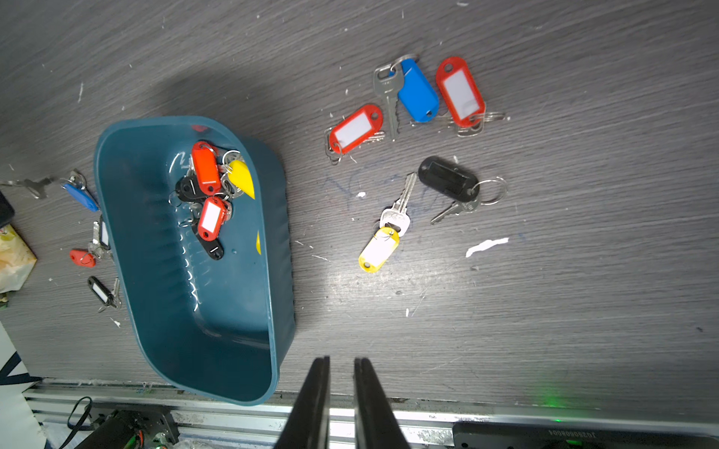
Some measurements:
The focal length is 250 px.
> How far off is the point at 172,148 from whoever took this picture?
Maybe 252 mm.
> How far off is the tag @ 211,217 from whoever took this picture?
Maybe 260 mm.
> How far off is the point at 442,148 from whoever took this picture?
Maybe 201 mm.
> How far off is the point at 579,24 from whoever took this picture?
Maybe 161 mm.
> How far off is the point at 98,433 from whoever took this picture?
Maybe 381 mm.
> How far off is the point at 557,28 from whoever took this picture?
Maybe 164 mm.
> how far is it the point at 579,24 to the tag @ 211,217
Roughly 326 mm.
